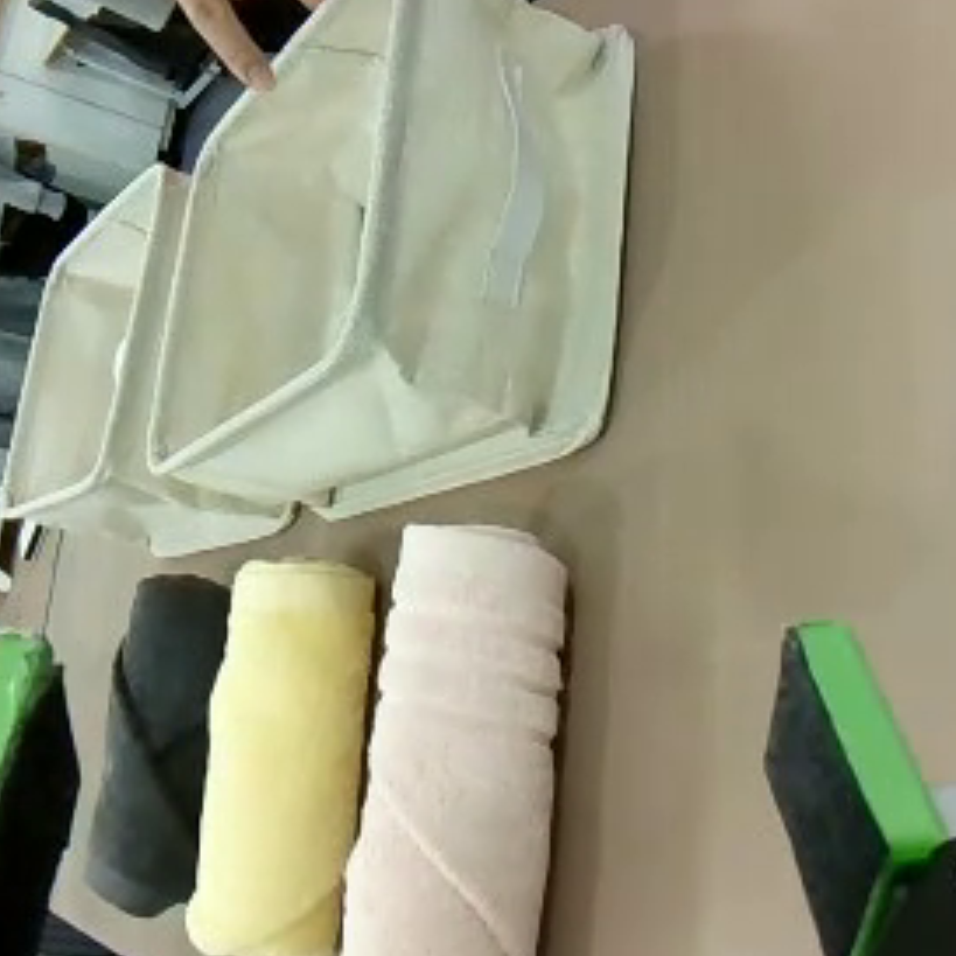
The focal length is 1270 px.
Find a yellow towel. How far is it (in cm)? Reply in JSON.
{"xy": [299, 621], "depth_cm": 63.9}
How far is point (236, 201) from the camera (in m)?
0.781
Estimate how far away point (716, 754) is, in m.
0.439
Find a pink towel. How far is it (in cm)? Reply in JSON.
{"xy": [456, 828], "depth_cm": 46.8}
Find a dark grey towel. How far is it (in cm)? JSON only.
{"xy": [176, 628], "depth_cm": 79.0}
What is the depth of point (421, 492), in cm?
65.2
